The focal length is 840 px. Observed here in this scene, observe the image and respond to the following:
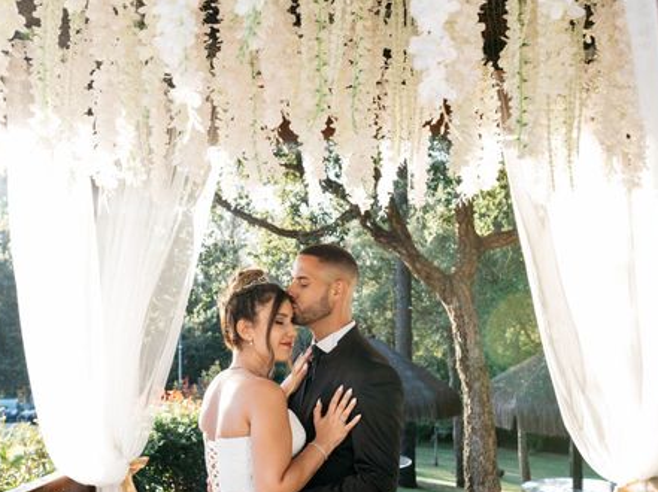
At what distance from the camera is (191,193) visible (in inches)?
141

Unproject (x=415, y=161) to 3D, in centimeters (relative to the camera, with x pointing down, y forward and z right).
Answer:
(-22, 220, 22)

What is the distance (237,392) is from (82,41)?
1.11 meters

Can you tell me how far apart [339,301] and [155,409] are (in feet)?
3.47

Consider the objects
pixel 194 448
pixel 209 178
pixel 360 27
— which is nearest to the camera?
pixel 360 27

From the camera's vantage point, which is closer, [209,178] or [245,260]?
[209,178]

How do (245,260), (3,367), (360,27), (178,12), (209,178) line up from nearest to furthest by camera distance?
(178,12), (360,27), (209,178), (245,260), (3,367)

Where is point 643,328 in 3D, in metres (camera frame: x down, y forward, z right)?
(0.26, 2.69, 1.00)

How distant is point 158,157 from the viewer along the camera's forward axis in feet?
7.65

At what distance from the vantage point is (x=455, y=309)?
7.05 m

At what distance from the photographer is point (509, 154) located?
293 cm

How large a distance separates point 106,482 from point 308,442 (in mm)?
1026

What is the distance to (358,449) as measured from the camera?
261cm

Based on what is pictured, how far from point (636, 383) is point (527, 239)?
2.11 ft

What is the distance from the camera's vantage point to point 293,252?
1057cm

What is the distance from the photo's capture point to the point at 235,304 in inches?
109

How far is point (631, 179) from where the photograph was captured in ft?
6.20

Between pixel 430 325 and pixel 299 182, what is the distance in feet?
30.9

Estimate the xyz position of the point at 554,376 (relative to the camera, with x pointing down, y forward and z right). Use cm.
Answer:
(47, 303, 81)

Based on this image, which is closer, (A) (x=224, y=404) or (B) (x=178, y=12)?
(B) (x=178, y=12)

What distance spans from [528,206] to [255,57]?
4.35 ft

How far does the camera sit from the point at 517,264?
570 inches
